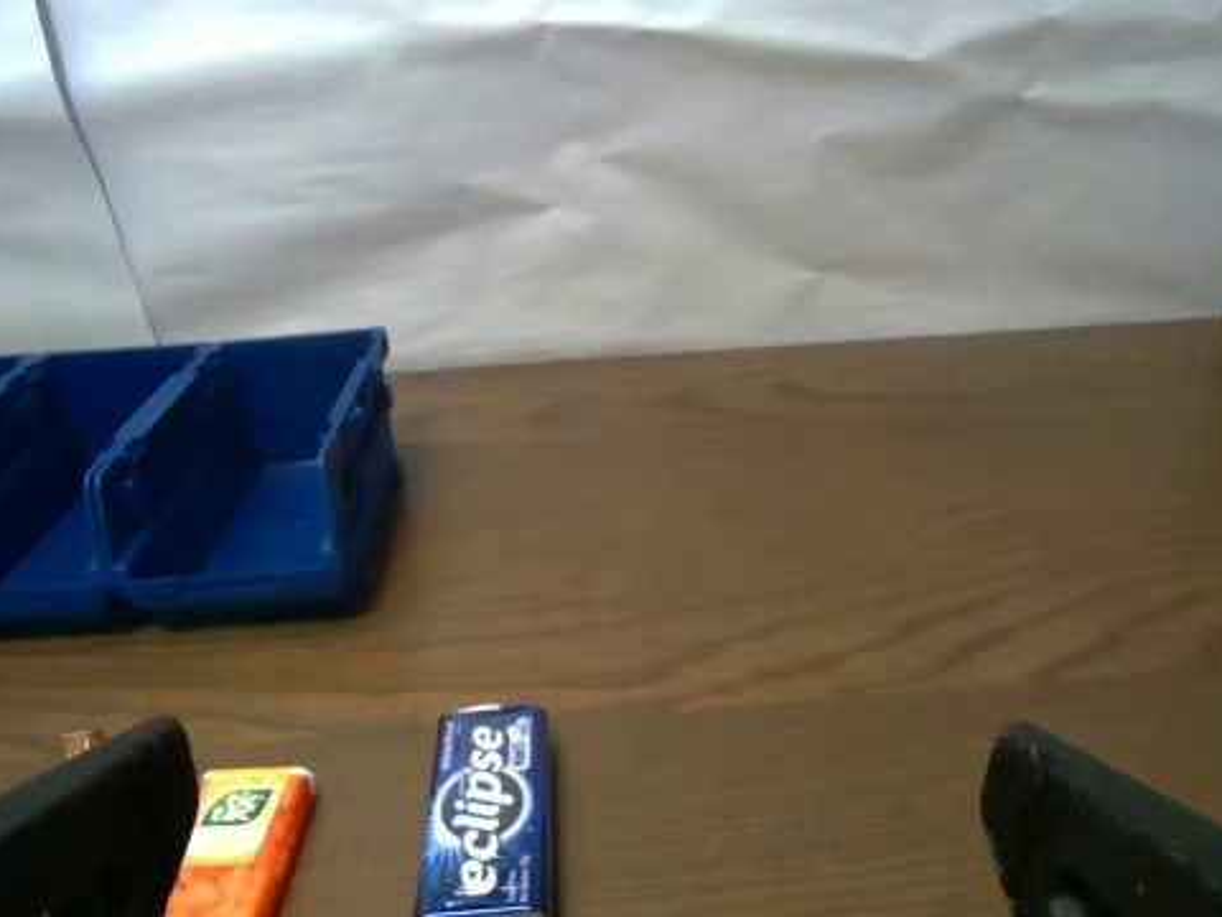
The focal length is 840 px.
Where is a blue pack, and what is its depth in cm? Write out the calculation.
Position in the image: (484, 813)
Opposite edges: (428, 810), (553, 810)
Span in pixels = 553 − 428 = 125 px
Physical span ≈ 3.9 cm
Distance = focal length × physical span ÷ span in pixels = 840 × 3.9 ÷ 125 = 26.2 cm
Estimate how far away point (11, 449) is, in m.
0.428
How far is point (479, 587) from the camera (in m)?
0.400
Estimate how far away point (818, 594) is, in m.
0.382
